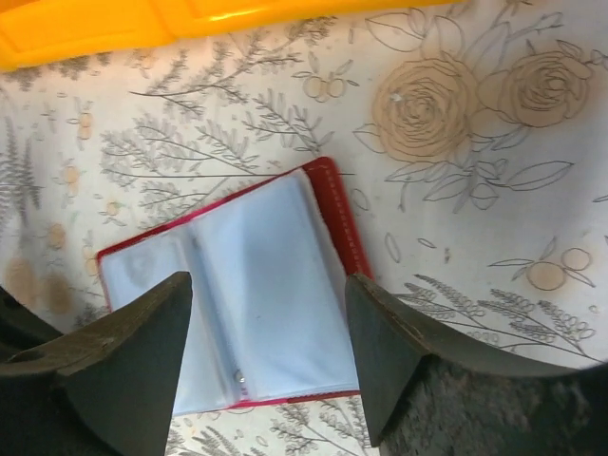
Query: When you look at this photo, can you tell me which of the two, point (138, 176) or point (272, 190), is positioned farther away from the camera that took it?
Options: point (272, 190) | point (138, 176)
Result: point (138, 176)
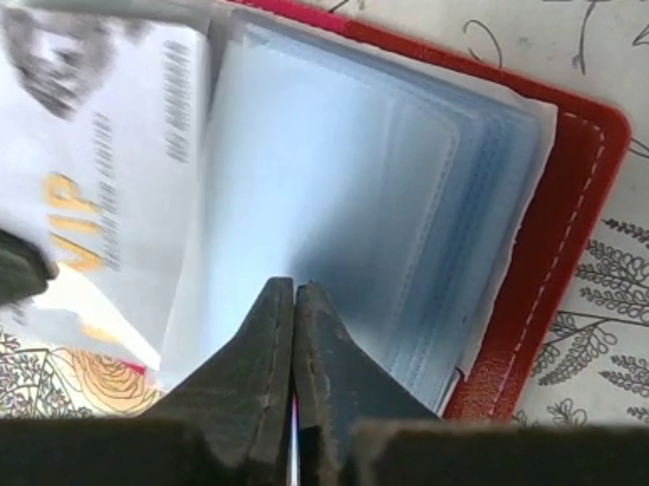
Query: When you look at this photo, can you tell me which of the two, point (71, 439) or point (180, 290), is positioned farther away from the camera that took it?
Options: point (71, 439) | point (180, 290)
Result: point (180, 290)
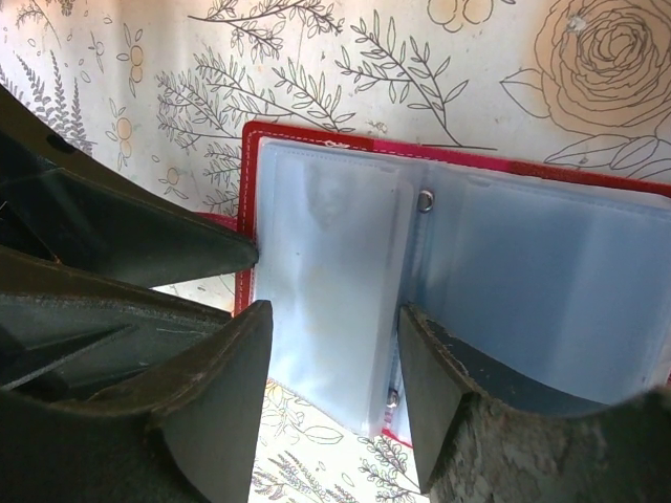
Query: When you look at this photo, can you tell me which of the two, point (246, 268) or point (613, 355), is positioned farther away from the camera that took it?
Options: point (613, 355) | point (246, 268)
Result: point (246, 268)
